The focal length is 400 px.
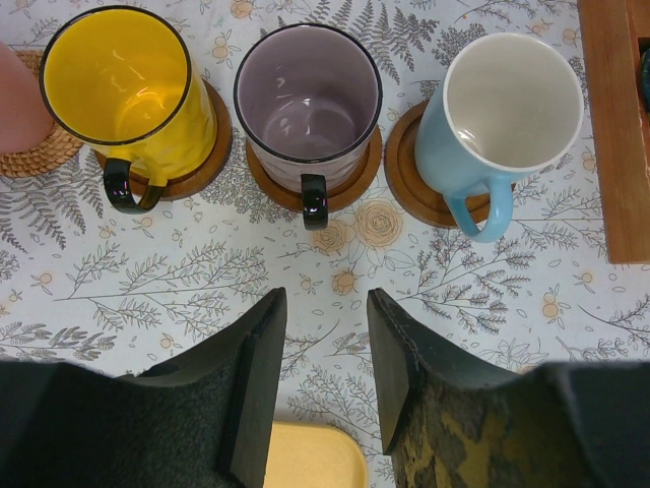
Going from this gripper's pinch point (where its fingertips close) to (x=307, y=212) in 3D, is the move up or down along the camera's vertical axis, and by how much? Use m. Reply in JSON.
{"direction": "up", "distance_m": 0.040}

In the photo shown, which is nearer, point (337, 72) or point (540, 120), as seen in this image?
point (540, 120)

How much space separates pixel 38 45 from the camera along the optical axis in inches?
12.97

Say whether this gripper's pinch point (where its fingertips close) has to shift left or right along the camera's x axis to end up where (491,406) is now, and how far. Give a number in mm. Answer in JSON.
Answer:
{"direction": "right", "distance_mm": 19}

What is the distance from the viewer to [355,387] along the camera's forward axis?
1.010 ft

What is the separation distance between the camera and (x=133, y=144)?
22.9 centimetres

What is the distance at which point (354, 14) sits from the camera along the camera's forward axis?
0.346 meters

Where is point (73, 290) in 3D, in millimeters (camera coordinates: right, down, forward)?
(-199, 32, 307)

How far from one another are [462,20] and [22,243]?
413mm

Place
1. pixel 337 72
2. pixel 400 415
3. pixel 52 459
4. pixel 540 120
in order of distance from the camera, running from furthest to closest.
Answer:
1. pixel 337 72
2. pixel 540 120
3. pixel 400 415
4. pixel 52 459

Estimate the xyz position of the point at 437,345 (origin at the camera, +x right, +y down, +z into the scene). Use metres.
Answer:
(0.025, 0.022, 0.092)

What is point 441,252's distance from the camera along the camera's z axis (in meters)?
0.324

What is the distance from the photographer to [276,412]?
0.995ft

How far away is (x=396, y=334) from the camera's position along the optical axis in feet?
0.320

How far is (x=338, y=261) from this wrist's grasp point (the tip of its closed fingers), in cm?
17.0

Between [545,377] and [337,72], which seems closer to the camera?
[545,377]

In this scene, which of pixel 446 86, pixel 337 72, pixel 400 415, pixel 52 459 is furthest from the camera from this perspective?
pixel 337 72

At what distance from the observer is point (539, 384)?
0.035 m

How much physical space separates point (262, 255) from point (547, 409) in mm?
292

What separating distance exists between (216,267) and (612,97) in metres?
0.348

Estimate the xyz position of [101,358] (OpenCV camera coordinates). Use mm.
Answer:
(-175, 84, 302)

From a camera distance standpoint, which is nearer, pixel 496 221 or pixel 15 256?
pixel 496 221

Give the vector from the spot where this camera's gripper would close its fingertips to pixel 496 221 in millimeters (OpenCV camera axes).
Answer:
(95, -34, 73)

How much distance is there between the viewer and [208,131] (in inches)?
11.35

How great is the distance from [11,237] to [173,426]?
347 mm

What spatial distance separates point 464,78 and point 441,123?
5.2cm

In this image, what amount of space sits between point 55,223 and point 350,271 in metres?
0.238
